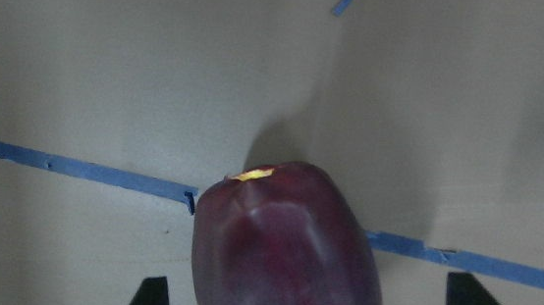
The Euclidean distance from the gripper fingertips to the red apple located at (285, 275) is 0.4in.
